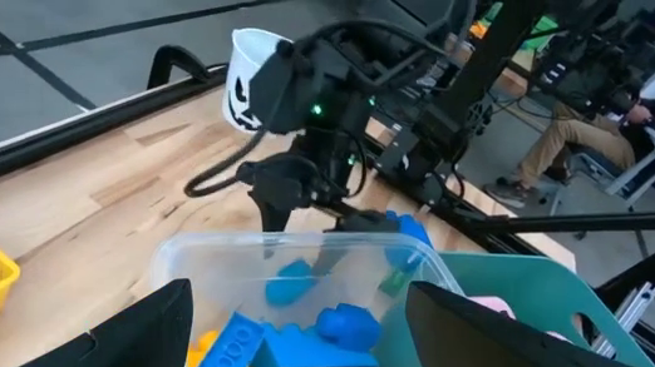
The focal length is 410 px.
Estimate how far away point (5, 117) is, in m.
1.640
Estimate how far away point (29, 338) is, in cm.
33.5
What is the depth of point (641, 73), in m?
1.471
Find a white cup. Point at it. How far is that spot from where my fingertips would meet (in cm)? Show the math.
Where the fingertips would meet: pixel (306, 300), depth ≈ 11.0 cm
White cup: pixel (256, 41), depth ≈ 63.8 cm
Forward = object depth - fingertip depth = 63.8 - 11.0 = 52.8 cm
Right of the fingertips ≈ -2.9 cm
Down from the fingertips ≈ -31.5 cm
Straight-line distance = √(forward² + right² + down²) = √(52.8² + (-2.9)² + (-31.5)²) = 61.6 cm
